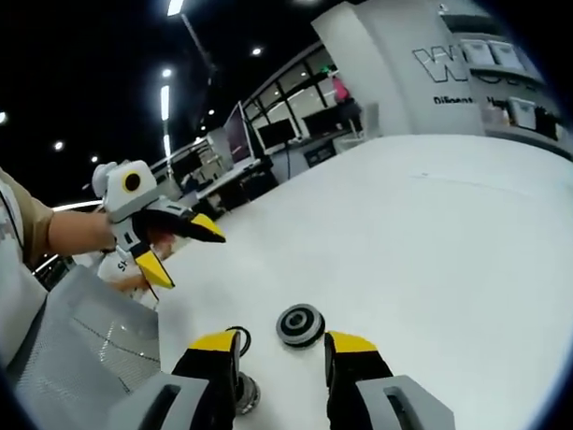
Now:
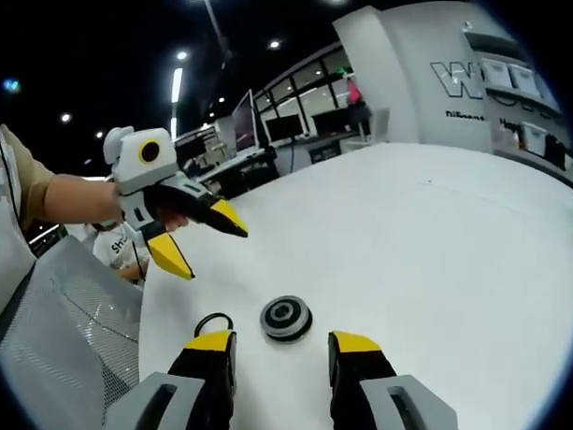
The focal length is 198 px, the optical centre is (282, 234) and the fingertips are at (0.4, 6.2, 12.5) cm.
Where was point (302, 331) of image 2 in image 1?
[316, 337]
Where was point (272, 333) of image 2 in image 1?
[288, 340]
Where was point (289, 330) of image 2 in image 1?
[304, 337]
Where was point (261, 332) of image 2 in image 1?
[278, 340]
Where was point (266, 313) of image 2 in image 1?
[282, 322]
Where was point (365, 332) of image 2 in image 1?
[362, 332]
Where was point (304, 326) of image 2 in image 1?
[317, 332]
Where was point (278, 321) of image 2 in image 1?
[293, 329]
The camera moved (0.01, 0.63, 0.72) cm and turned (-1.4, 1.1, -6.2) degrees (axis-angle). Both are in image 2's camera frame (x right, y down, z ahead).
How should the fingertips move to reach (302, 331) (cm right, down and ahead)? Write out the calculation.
In image 1: (316, 337)
Lens distortion: too large to triangulate
Depth ≈ 14.4 cm
Right of the camera ≈ 1.6 cm
Down from the camera ≈ 7.7 cm
Offset = (right, down, depth) - fingertips = (1.6, 7.7, 14.4) - (0.4, 6.2, 12.5) = (1.2, 1.5, 1.9) cm
If I closed now, would that point be between the fingertips? no
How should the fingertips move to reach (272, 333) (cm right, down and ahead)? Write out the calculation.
In image 1: (288, 340)
Lens distortion: too large to triangulate
Depth ≈ 14.4 cm
Right of the camera ≈ -0.8 cm
Down from the camera ≈ 7.9 cm
Offset = (right, down, depth) - fingertips = (-0.8, 7.9, 14.4) - (0.4, 6.2, 12.5) = (-1.2, 1.7, 1.9) cm
If I closed now, would that point be between the fingertips? no
